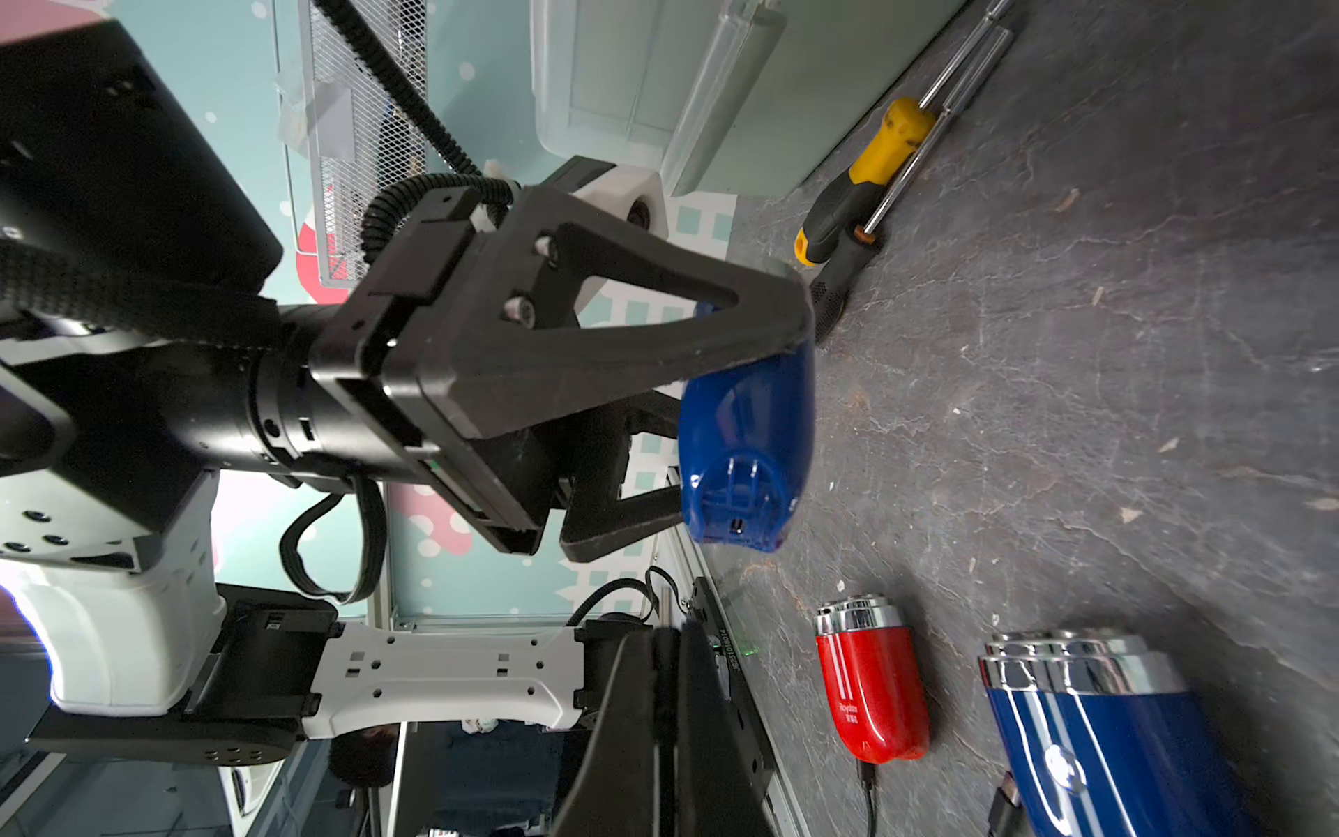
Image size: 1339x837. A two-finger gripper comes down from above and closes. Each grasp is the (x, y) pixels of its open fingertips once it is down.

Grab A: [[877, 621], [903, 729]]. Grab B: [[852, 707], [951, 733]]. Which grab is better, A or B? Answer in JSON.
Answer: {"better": "B", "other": "too_narrow"}

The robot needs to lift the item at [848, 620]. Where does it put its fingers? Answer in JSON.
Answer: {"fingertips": [[865, 579], [921, 787]]}

